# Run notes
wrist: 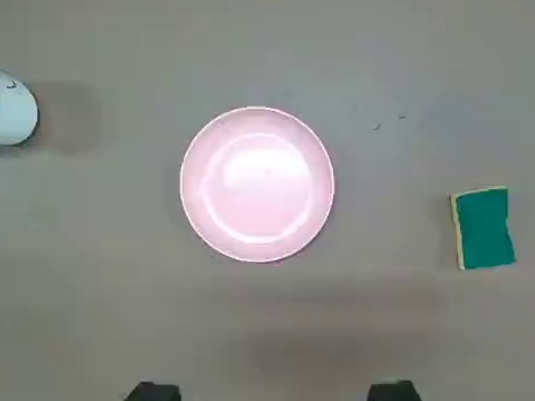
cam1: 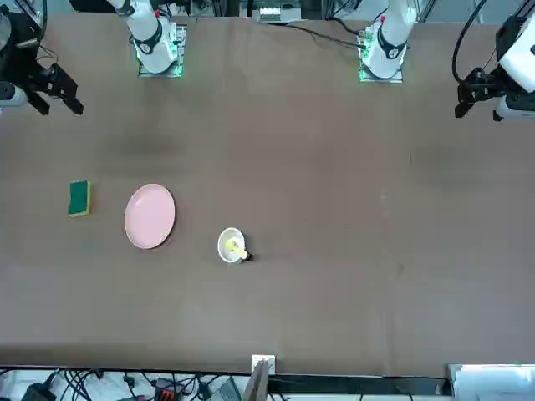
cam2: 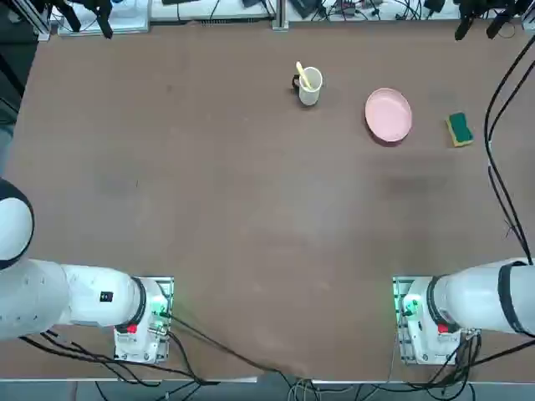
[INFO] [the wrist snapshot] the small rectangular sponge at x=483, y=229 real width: 7 cm
